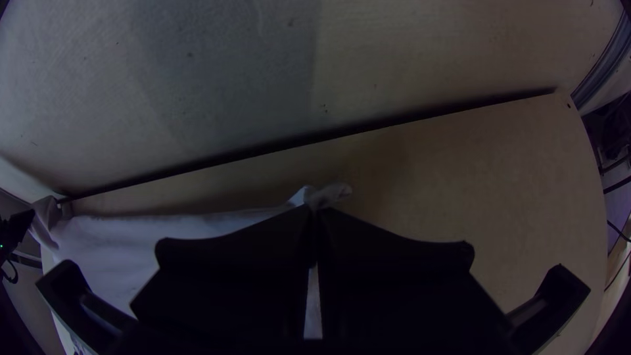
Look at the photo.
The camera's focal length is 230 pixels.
Q: How far does the camera sit from the point at <237, 173>? I need it in centimetres. Round it.
A: 17
Q: depth of the point at <504, 165>
I need it in centimetres. Round it.
A: 13
Q: Farther one, the point at <334, 30> or the point at <418, 131>?
A: point at <418, 131>
Q: What distance separates the point at <426, 70> from the camera? I need it in centimetres. Round it.
A: 13
